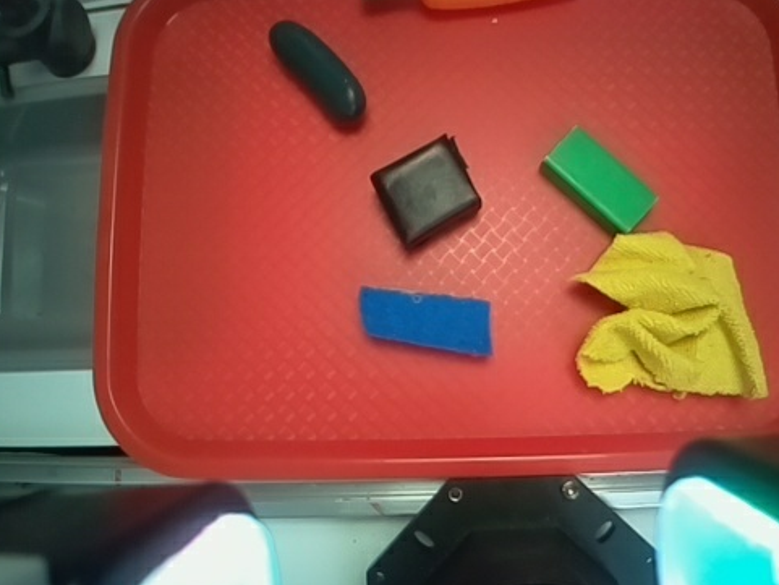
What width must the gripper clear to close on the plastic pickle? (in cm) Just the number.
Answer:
2.6
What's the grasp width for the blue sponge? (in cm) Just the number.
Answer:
2.9
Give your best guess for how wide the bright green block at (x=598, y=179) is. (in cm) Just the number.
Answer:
3.3
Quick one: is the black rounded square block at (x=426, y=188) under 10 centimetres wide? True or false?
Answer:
True
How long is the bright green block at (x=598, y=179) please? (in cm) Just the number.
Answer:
6.2
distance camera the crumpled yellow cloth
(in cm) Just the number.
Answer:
27.9
